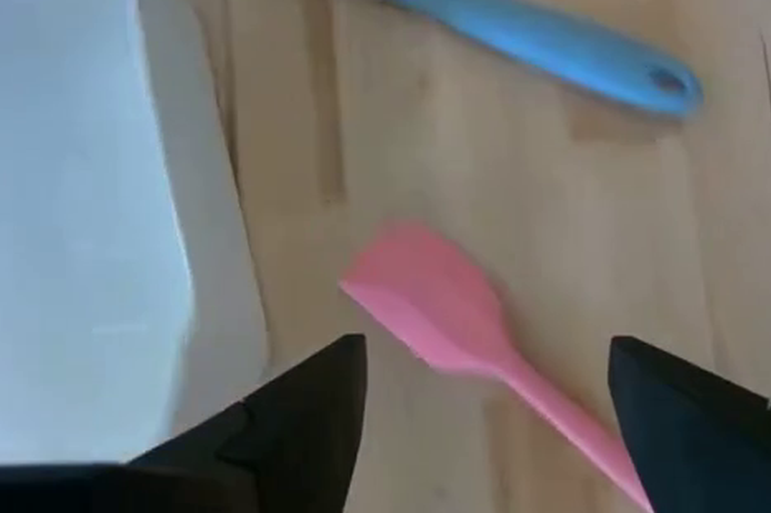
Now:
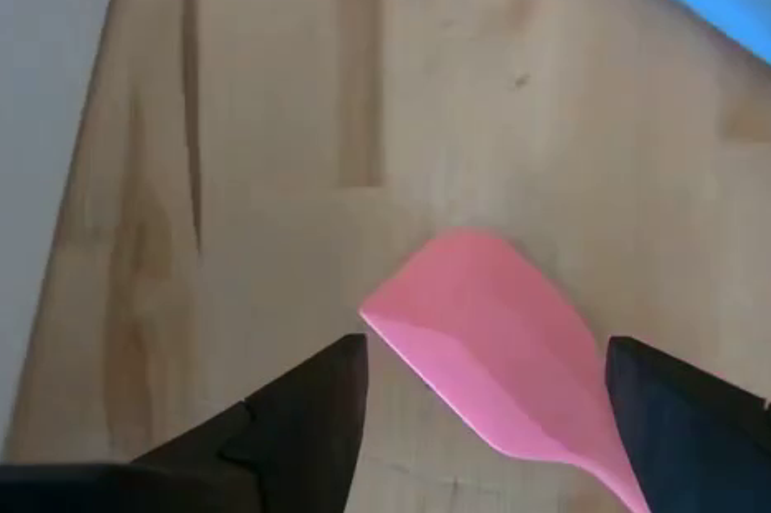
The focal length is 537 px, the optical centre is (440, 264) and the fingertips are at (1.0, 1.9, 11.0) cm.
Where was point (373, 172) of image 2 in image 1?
[340, 191]
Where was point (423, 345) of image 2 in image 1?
[379, 299]
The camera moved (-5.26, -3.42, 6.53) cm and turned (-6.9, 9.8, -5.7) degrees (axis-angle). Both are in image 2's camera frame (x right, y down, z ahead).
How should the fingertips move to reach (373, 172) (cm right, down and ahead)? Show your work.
Match in image 1: (340, 191)
Lens distortion: small
Corrected for the turn = (340, 191) rotated by (6.9, -9.8, 5.7) degrees = (249, 103)
Parallax in x = 249 - 373 = -124 px
Pixels from centre = 249 - 440 = -191 px
Depth = (focal length * move right - pixels from centre * move ahead) / parallax = (537 * (-5.26) - (-191) * 6.53) / (-124) = (-2824.62 - (-1247.23)) / (-124) = -1577.39 / (-124) = 12.7 cm
Right of the camera = (x - centre x) * depth / focal length = (373 - 440) * 12.7 / 537 = -1.6 cm
Down from the camera = (y - centre y) * depth / focal length = (172 - 264) * 12.7 / 537 = -2.2 cm
From the fingertips = (right, down, depth) - fingertips = (-1.6, -2.2, 12.7) - (1.0, 1.9, 11.0) = (-2.6, -4.1, 1.7) cm
Between the fingers? no
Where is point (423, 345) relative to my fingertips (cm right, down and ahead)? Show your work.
Match in image 1: (379, 299)
Lens distortion: small
Corrected for the turn = (379, 299) rotated by (6.9, -9.8, 5.7) degrees = (283, 223)
Parallax in x = 283 - 423 = -140 px
Pixels from centre = 283 - 440 = -157 px
Depth = (focal length * move right - pixels from centre * move ahead) / parallax = (537 * (-5.26) - (-157) * 6.53) / (-140) = (-2824.62 - (-1025.21)) / (-140) = -1799.41 / (-140) = 12.9 cm
Right of the camera = (x - centre x) * depth / focal length = (423 - 440) * 12.9 / 537 = -0.4 cm
Down from the camera = (y - centre y) * depth / focal length = (345 - 264) * 12.9 / 537 = 1.9 cm
From the fingertips = (right, down, depth) - fingertips = (-0.4, 1.9, 12.9) - (1.0, 1.9, 11.0) = (-1.4, 0.0, 1.9) cm
Between the fingers? no
